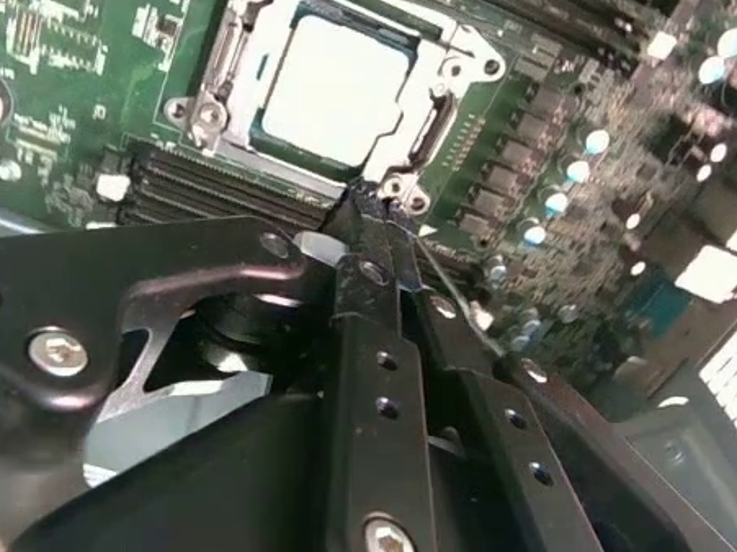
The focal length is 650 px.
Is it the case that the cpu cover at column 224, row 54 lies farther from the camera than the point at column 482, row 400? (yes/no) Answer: yes
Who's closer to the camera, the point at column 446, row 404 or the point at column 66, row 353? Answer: the point at column 66, row 353
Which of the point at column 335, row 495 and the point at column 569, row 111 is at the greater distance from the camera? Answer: the point at column 569, row 111
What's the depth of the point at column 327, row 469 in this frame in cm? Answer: 7.0 centimetres
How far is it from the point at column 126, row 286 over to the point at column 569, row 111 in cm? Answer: 18.9 centimetres
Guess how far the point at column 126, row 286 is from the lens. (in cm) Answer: 8.2 centimetres
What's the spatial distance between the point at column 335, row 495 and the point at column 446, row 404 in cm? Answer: 3.9 centimetres
